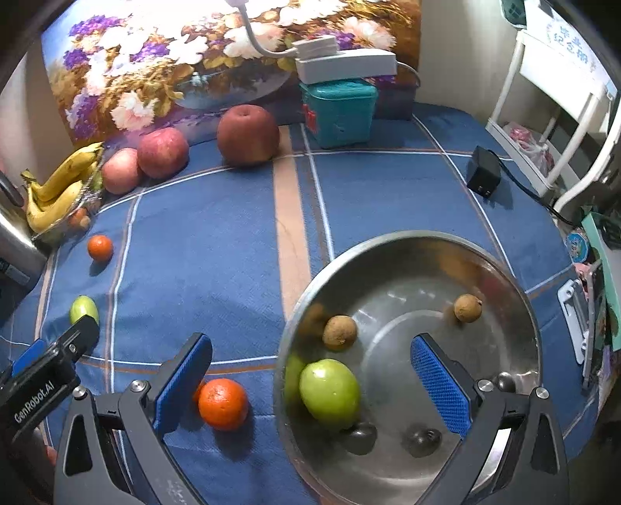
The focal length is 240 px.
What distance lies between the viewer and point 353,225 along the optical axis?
0.221 m

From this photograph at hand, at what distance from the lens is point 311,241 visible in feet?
0.701

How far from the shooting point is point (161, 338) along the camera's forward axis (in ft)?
0.593

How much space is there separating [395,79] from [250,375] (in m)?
0.417

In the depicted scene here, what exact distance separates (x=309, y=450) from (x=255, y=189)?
24.7cm

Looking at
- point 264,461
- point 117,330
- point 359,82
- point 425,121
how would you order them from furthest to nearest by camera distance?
point 425,121 > point 359,82 > point 117,330 > point 264,461

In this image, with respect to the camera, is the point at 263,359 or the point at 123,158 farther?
the point at 123,158

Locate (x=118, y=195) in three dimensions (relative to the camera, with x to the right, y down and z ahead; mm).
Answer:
(-296, -111, 268)

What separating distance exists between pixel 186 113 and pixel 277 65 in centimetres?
14.7

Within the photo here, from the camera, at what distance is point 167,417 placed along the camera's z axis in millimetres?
61

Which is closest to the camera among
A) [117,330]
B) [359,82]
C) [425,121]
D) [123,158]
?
[117,330]

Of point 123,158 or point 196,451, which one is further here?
point 123,158

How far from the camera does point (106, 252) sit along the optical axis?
210 mm

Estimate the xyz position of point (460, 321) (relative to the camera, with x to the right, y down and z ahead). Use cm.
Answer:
(13.7, 4.8, 17.9)

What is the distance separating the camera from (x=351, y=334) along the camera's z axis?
0.162 meters

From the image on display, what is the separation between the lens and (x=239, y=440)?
0.473ft

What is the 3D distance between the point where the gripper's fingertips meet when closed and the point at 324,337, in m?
0.041

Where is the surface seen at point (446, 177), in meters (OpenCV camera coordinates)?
(0.178, -0.116, 0.256)

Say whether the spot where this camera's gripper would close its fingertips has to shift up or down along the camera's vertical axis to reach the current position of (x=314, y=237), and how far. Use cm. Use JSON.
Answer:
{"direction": "up", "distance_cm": 6.4}

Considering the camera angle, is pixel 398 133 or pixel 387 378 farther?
pixel 398 133

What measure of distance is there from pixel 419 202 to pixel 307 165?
0.135 m

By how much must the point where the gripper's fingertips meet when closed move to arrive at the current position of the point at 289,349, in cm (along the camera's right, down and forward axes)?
(-1.4, 1.7, 1.9)

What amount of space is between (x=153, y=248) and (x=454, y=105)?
0.601m

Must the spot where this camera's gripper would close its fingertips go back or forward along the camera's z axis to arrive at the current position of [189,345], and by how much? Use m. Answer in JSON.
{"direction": "back", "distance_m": 0.036}

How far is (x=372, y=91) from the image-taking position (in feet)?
0.699

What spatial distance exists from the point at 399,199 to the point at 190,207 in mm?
234

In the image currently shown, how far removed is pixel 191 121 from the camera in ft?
0.894
